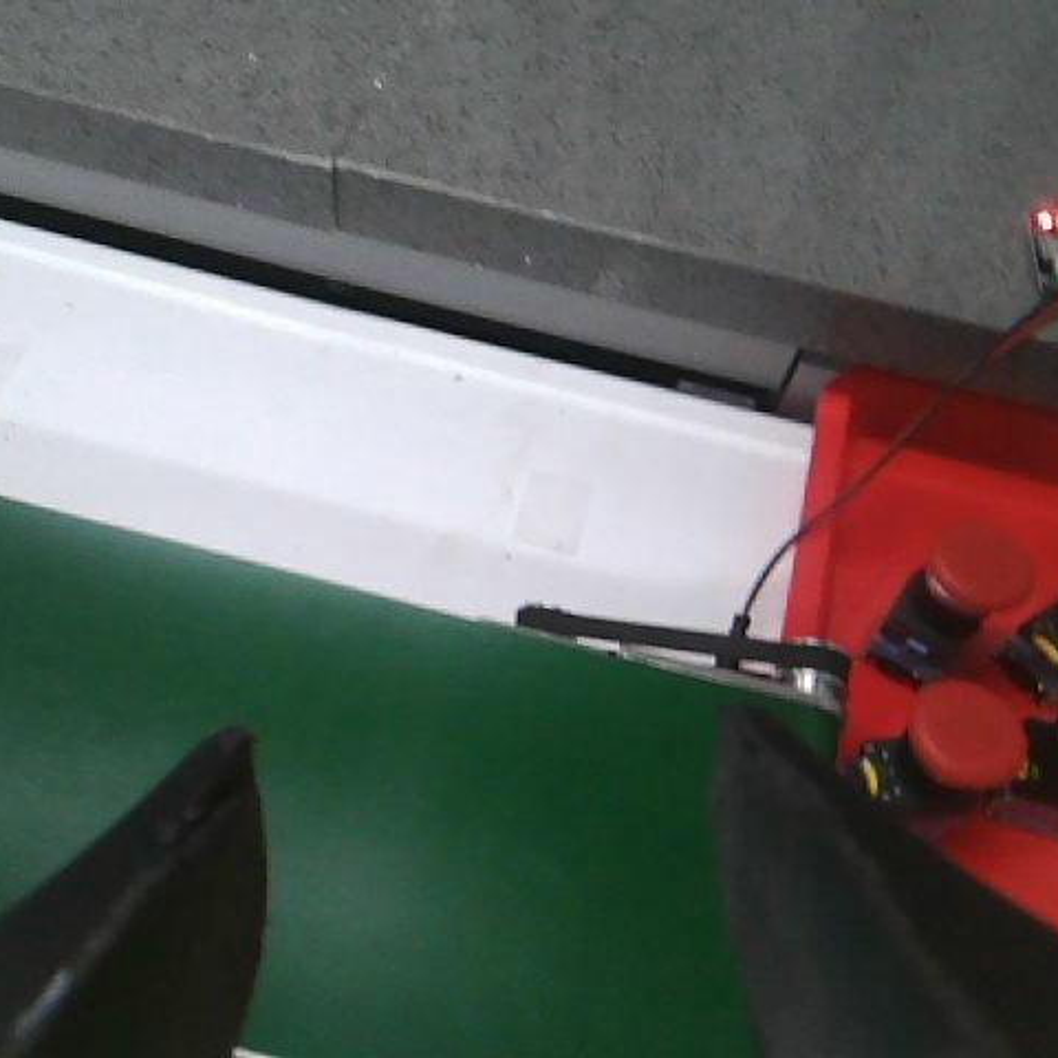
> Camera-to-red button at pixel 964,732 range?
~352 mm
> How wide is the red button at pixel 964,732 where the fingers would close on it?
~36 mm
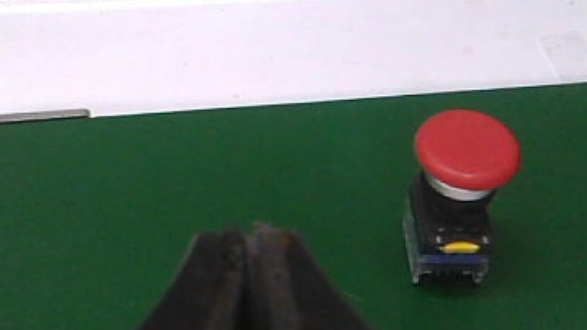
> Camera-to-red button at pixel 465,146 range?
~314 mm
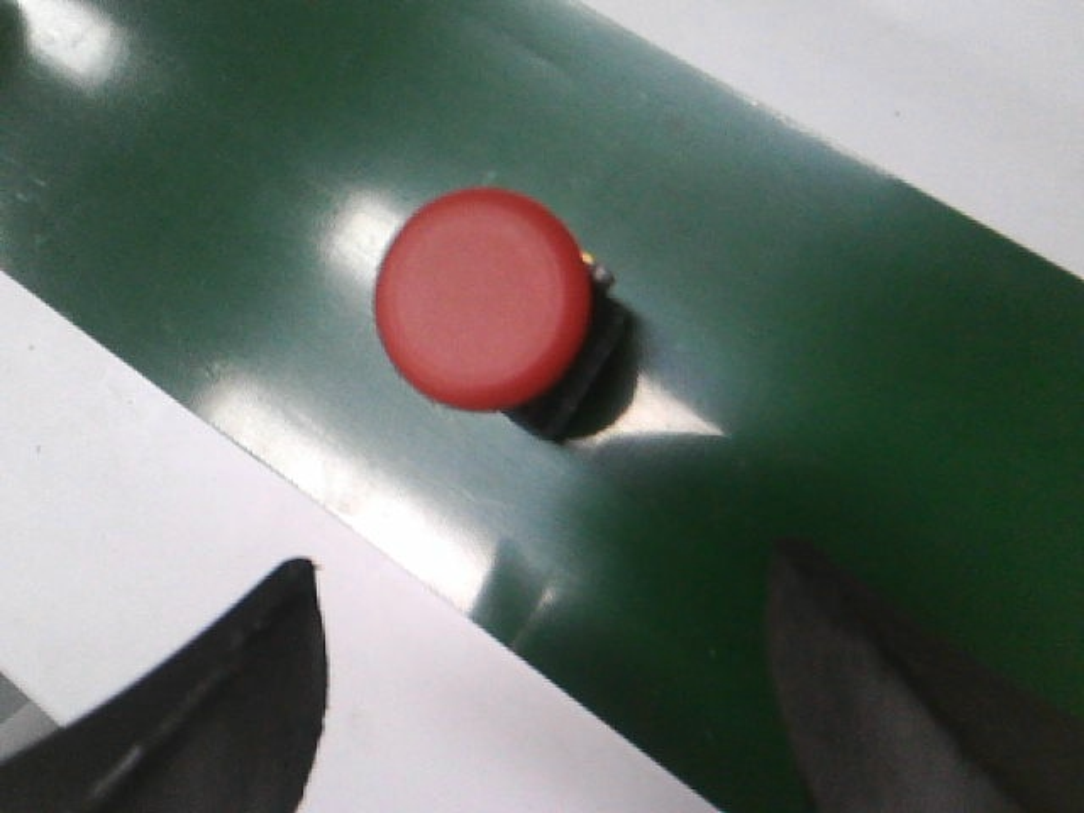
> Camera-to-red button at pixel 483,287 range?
~142 mm
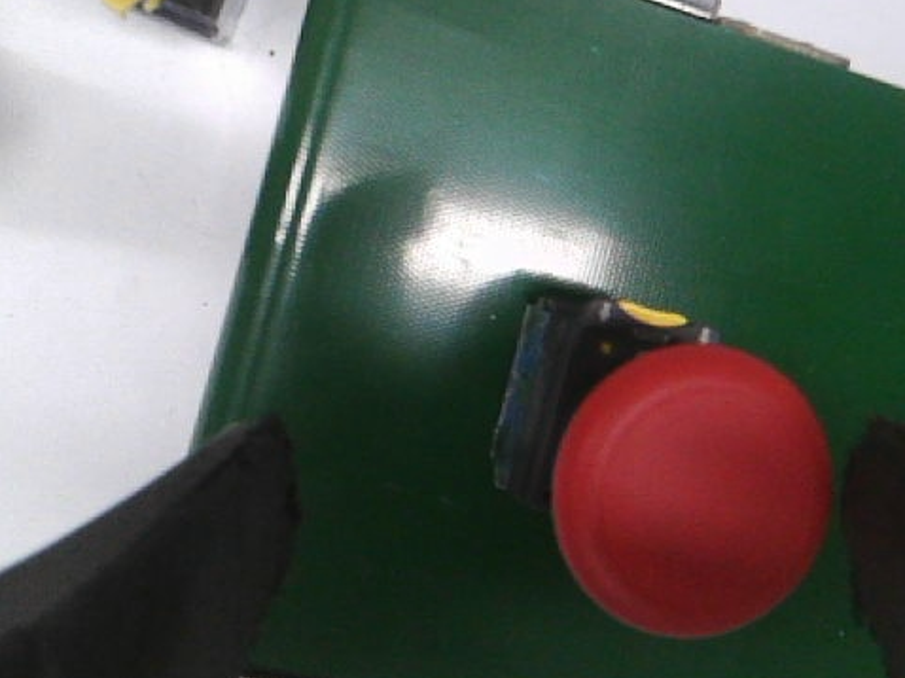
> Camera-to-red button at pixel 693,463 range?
~126 mm
